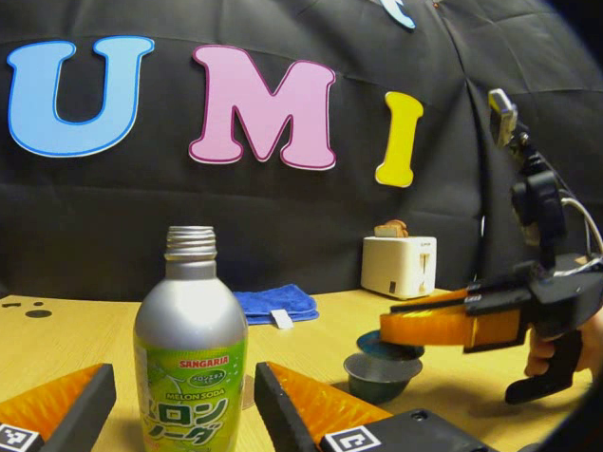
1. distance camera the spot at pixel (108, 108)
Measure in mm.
approximately 391 mm
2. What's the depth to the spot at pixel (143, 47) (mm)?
approximately 400 mm
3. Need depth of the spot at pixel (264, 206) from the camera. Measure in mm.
approximately 577 mm
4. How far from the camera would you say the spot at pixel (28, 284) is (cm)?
approximately 37.8 cm
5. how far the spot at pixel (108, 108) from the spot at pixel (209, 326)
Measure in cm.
approximately 45.8 cm
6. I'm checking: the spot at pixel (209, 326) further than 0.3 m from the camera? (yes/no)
no
